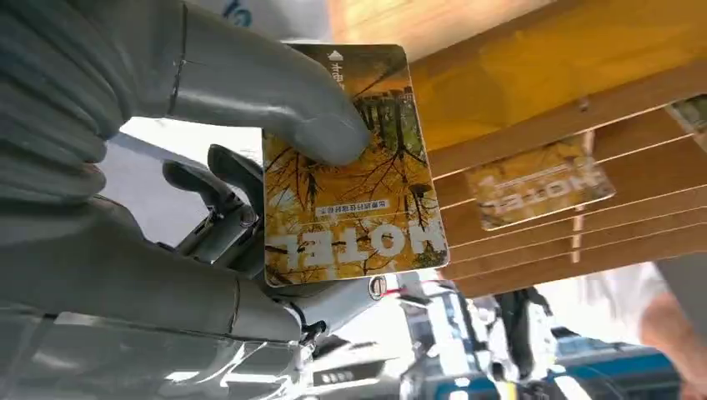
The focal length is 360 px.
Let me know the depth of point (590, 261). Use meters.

About 0.244 m.

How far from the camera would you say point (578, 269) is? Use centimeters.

I'd say 24.6 cm.

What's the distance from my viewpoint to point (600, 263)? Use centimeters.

Maybe 24.2 cm.

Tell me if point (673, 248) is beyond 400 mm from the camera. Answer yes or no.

No.

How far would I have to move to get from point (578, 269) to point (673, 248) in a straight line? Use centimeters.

Estimated: 5.6 cm.

